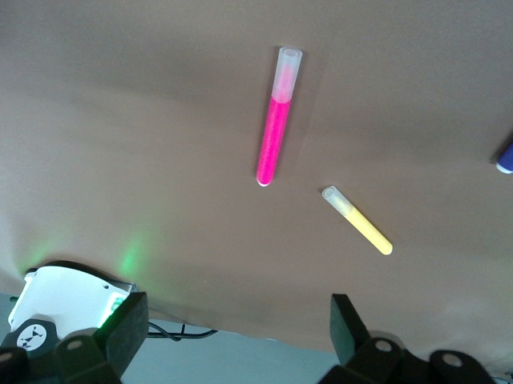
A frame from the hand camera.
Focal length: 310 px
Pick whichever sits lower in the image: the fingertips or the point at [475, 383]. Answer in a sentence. In the image, the point at [475, 383] appears lower than the fingertips.
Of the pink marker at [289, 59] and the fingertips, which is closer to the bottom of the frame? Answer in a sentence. The fingertips are nearer the bottom of the frame than the pink marker at [289, 59].
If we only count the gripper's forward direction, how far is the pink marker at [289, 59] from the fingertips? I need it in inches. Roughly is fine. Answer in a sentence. For the fingertips to be even with the pink marker, the arm must advance 2 inches.
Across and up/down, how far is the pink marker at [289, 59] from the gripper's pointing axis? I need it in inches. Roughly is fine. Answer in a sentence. The alignment correction needed for the pink marker at [289, 59] in the gripper frame is 1 inch to the right and 6 inches up.
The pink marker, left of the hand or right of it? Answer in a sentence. To bring the tool in line with the pink marker, nudge it right.
